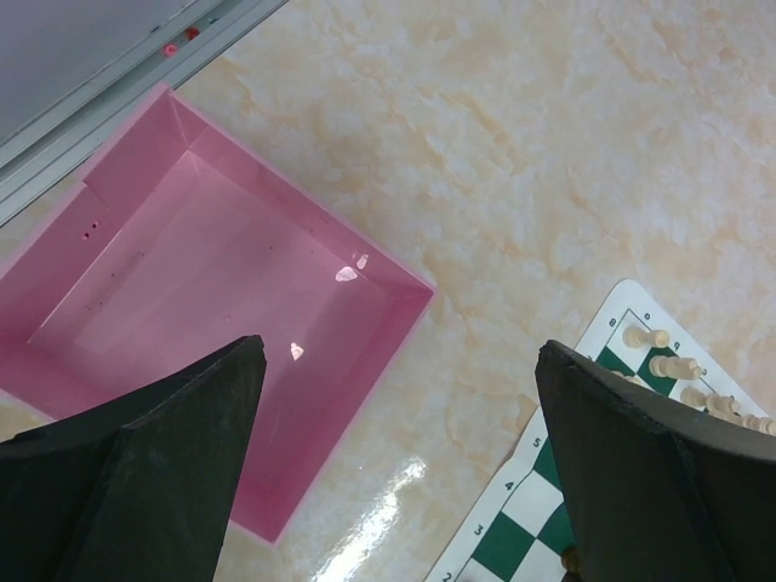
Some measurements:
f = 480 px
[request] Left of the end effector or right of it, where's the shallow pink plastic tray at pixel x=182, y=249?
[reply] left
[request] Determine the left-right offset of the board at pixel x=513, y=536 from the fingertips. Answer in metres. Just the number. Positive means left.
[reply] -0.083
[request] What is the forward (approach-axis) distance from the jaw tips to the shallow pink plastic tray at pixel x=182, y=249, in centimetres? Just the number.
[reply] 11.6
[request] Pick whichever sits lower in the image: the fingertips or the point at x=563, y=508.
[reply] the point at x=563, y=508
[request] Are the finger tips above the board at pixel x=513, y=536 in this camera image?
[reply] yes
